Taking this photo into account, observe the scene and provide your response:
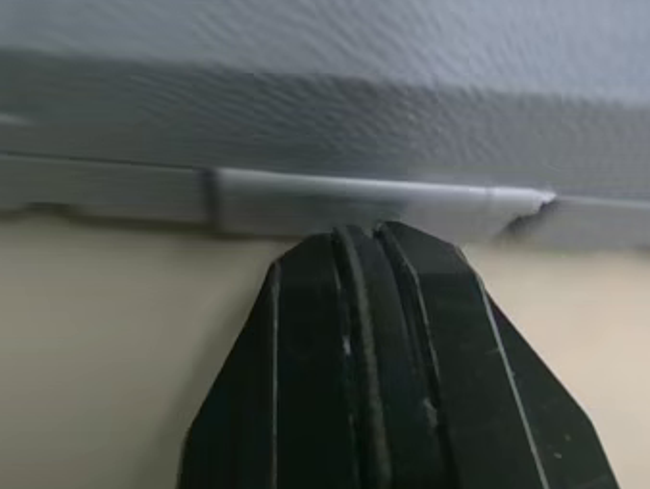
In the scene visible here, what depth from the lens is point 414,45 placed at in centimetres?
7.2

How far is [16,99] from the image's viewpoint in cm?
7.1

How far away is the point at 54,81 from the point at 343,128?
0.093ft

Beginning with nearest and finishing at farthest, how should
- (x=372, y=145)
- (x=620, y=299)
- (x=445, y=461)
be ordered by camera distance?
(x=445, y=461), (x=372, y=145), (x=620, y=299)

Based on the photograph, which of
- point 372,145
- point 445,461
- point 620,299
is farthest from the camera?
point 620,299

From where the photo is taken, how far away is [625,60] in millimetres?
74

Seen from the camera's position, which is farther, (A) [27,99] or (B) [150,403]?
(B) [150,403]

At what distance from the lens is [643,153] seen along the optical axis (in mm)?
79

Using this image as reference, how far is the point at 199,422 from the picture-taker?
6.7 cm

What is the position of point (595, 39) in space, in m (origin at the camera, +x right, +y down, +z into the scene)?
(0.027, -0.021, 0.074)

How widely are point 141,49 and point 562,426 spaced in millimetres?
48

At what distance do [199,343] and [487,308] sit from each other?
3.9 cm

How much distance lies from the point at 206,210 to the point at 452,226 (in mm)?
30

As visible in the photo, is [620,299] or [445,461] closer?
[445,461]

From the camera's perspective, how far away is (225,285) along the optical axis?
95 mm

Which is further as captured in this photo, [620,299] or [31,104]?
[620,299]

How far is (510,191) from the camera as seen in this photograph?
0.088 m

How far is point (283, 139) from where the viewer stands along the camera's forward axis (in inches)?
3.02

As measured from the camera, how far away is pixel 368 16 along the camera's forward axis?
0.072 metres

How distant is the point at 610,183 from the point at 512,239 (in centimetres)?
1.7

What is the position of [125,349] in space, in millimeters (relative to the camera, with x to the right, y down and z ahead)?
(-25, 13, 96)

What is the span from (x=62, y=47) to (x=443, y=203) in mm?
46

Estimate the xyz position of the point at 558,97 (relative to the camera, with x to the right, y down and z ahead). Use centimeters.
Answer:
(2.2, -1.4, 7.2)
